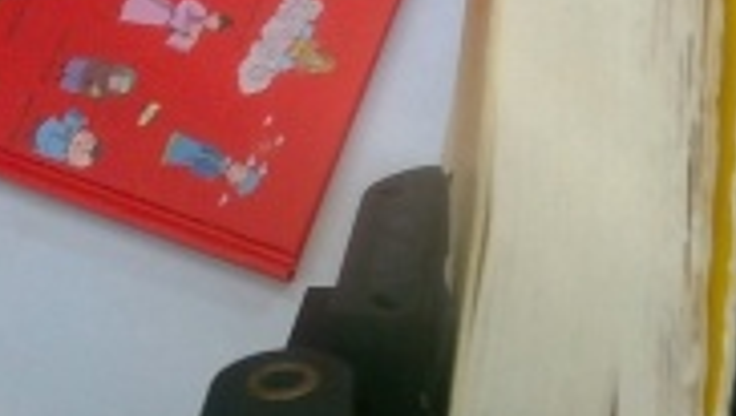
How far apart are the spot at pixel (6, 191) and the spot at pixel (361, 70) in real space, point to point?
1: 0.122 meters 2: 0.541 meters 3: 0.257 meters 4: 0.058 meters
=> 1
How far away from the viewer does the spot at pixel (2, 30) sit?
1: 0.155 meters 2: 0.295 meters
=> 2
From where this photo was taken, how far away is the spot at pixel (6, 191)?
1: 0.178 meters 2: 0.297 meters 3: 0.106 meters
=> 2
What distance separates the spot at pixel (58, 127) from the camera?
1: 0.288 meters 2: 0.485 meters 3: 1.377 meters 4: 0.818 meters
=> 1
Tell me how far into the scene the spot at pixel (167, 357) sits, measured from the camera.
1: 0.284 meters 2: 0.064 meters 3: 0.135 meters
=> 1
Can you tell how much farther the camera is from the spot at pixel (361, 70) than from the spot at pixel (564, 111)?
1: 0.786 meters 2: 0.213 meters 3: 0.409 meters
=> 2
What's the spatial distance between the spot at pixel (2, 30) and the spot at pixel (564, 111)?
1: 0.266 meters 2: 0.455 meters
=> 1
